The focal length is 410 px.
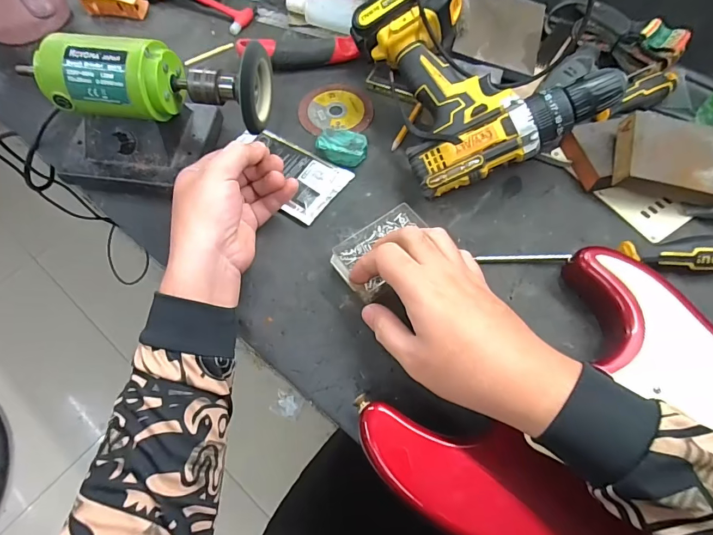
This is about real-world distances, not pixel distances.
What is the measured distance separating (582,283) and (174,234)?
357 millimetres

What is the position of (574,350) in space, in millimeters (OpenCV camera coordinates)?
(193, 73, 377)

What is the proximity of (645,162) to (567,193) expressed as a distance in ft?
0.229

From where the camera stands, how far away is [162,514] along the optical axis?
0.280m

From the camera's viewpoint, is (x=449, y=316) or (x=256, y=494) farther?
(x=256, y=494)

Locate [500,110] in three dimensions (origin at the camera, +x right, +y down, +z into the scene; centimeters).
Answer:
(13.2, -14.5, 38.8)

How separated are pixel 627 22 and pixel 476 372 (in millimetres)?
515

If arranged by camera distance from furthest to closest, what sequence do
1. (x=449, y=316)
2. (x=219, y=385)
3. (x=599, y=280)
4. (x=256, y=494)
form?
(x=256, y=494) → (x=599, y=280) → (x=219, y=385) → (x=449, y=316)

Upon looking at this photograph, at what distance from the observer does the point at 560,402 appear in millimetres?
251

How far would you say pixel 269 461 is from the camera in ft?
3.392

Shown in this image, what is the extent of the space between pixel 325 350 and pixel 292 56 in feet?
1.222

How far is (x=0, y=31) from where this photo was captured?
53.6cm

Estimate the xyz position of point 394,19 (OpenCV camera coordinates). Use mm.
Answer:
(37, -245, 408)

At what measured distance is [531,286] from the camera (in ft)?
1.316

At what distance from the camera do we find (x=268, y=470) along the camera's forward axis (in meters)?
1.024

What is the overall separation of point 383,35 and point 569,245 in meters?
0.280

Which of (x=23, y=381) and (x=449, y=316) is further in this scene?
(x=23, y=381)

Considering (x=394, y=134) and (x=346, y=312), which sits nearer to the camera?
(x=346, y=312)

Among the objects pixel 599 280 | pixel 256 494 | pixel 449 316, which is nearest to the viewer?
pixel 449 316

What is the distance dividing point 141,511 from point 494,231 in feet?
1.269

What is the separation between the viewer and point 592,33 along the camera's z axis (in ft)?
1.695

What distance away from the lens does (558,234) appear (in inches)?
16.77

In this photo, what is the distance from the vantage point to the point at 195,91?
375 mm
